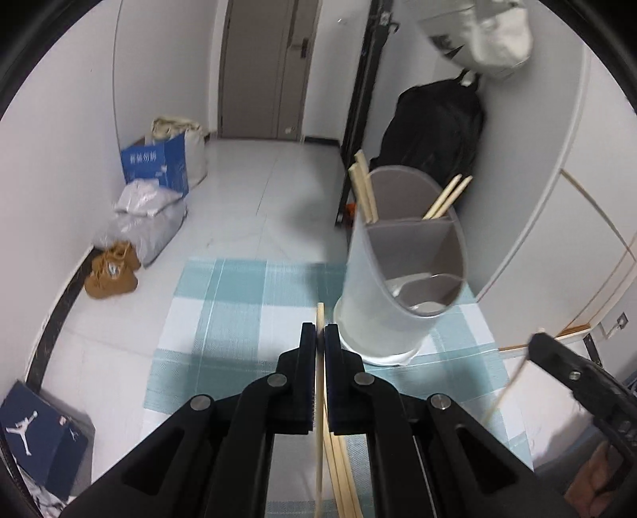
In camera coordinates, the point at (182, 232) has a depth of 99.8 cm.
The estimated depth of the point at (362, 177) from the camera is 16.2 cm.
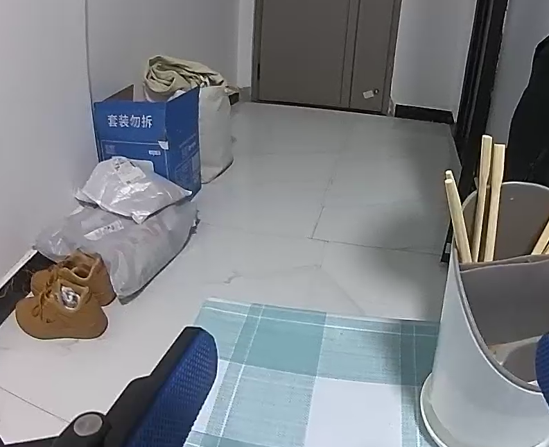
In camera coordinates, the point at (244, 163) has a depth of 176.7 cm.
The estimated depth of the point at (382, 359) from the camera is 34.6 cm.
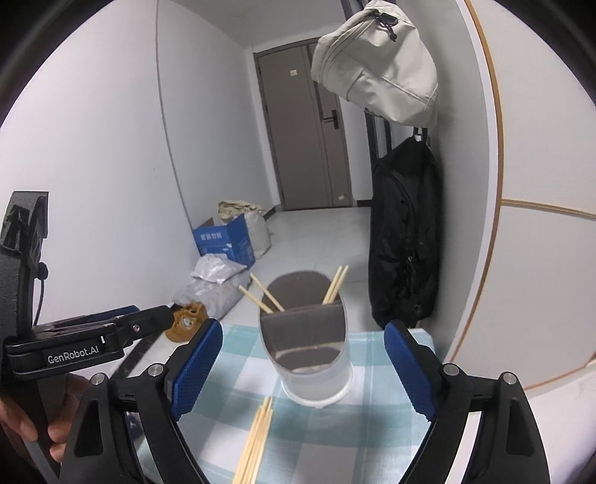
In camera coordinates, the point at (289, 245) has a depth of 183.1 cm.
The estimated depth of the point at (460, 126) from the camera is 24.5 cm.
